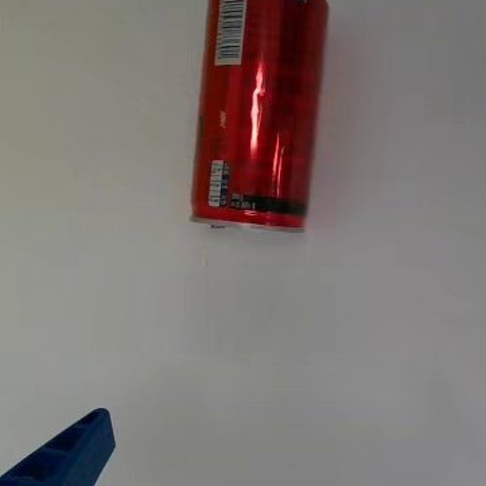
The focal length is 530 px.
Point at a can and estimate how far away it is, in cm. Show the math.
Pixel: (263, 100)
Endpoints: (201, 91), (319, 101)
Size in pixels = √((319 − 201)² + (101 − 91)²) = 118 px
Actual size ≈ 5.0 cm
Distance = focal length × actual size / size in pixels = 530 × 5.0 / 118 = 22.5 cm
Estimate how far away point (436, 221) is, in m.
0.24
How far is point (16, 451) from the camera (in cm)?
32.1
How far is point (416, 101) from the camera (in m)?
0.24
